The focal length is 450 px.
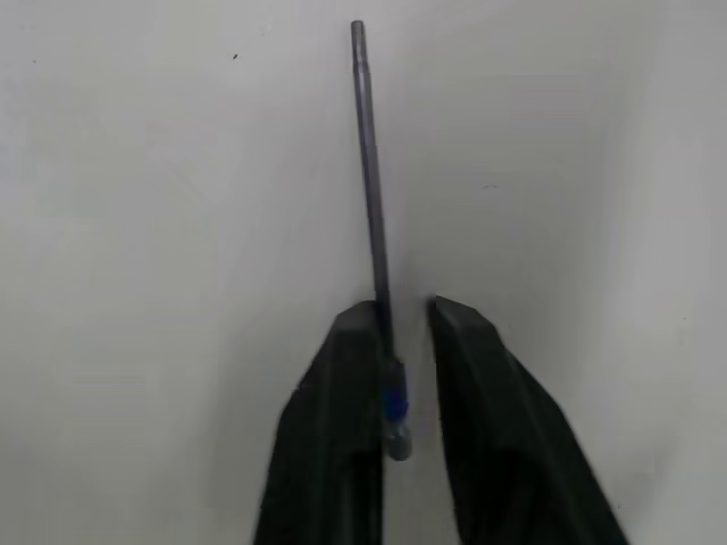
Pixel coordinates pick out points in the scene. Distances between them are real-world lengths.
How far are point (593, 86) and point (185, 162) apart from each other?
9.0 cm

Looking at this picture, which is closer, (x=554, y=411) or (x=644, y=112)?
(x=554, y=411)

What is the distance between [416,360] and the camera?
0.104 metres

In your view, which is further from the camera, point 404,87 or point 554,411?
point 404,87

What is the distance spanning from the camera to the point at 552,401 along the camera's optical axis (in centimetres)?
6.8

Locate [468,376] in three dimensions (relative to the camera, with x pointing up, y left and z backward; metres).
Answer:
(-0.016, -0.017, -0.069)

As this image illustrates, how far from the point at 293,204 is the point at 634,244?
7.9 centimetres

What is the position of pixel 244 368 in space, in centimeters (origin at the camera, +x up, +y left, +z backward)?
(-2.2, 2.6, -10.4)

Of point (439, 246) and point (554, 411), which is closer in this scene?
point (554, 411)

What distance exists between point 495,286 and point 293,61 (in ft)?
0.217

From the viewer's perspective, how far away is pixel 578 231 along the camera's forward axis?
10.1 cm

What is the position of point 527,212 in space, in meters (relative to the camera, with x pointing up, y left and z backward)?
(0.013, -0.038, -0.100)

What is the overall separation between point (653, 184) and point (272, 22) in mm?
91

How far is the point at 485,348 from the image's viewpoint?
0.073 meters

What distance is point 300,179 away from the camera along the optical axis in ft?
0.318

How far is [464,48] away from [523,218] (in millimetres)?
39

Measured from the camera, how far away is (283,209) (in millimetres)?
98

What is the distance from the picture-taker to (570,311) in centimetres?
10.5

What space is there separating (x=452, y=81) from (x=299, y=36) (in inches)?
1.31

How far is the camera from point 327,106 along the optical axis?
9.5cm

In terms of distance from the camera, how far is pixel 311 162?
0.096 meters
